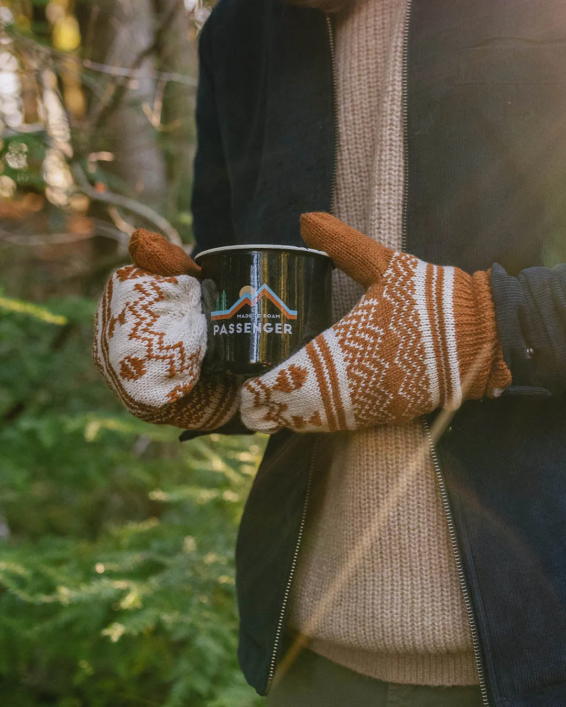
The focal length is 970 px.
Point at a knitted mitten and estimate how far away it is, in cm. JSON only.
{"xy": [385, 345], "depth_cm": 65.6}
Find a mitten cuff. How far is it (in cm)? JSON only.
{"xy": [477, 338], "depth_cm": 65.9}
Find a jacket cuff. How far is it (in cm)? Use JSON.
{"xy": [525, 331], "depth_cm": 65.7}
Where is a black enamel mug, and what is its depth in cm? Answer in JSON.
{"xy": [262, 304], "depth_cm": 68.3}
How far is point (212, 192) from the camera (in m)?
0.996
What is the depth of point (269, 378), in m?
0.671
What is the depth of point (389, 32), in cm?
77.3
